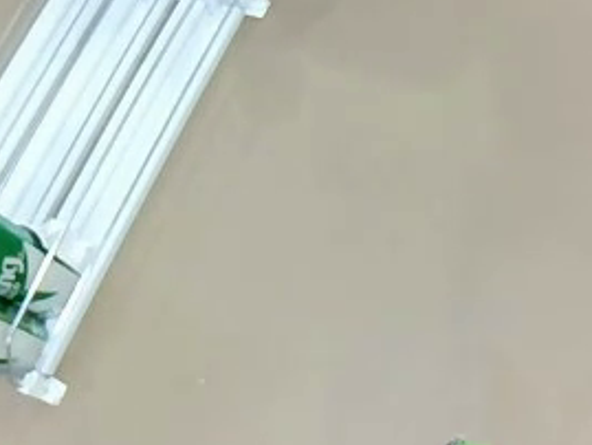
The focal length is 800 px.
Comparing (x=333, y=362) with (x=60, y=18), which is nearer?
(x=333, y=362)

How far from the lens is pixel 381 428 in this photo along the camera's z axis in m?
0.513

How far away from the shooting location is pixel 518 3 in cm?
59.7

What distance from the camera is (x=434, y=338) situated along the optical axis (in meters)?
0.526

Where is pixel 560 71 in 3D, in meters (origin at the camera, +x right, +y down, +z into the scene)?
(0.199, -0.112, 0.568)

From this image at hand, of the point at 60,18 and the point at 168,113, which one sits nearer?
the point at 168,113

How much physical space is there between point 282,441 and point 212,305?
115mm

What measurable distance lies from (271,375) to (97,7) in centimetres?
38.9

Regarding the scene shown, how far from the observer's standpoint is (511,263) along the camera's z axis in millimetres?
528

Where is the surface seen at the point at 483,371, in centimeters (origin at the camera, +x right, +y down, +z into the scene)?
(12.4, 9.7, 50.9)

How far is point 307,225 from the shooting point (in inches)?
22.86

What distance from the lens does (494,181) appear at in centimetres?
55.2

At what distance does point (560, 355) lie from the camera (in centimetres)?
49.7

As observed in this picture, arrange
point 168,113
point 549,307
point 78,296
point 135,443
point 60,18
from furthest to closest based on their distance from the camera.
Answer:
point 60,18 > point 168,113 > point 78,296 > point 135,443 > point 549,307

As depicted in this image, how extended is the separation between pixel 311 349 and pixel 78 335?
188mm

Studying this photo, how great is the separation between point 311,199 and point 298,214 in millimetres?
15

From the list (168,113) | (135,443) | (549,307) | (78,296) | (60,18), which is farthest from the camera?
(60,18)

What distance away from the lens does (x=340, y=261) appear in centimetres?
56.3

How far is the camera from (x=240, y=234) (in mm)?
593

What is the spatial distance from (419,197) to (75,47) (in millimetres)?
353

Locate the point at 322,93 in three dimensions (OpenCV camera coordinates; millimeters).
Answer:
(21, -100, 617)

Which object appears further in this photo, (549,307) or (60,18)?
(60,18)

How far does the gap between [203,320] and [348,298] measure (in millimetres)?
109
